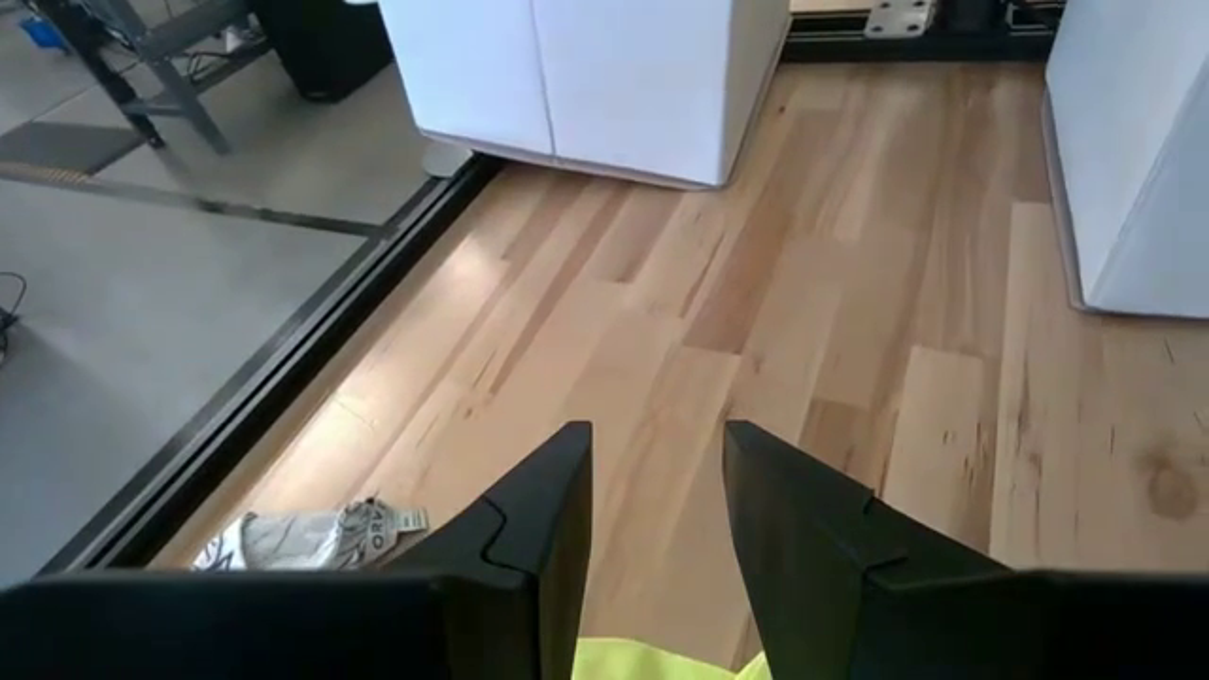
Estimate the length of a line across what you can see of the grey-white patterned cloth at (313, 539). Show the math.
Actual size ≈ 12.5 cm
Edge pixels: (203, 552), (428, 526)
Size in pixels = √((428 − 203)² + (552 − 526)²) = 226 px
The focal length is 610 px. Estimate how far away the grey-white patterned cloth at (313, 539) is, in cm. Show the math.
Depth = focal length × actual size / size in pixels = 610 × 12.5 / 226 = 33.7 cm
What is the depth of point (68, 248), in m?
2.653
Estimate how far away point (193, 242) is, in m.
2.486
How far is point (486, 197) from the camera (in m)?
0.539
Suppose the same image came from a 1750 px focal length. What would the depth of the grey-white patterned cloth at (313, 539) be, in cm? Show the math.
Depth = focal length × actual size / size in pixels = 1750 × 12.5 / 226 = 96.8 cm
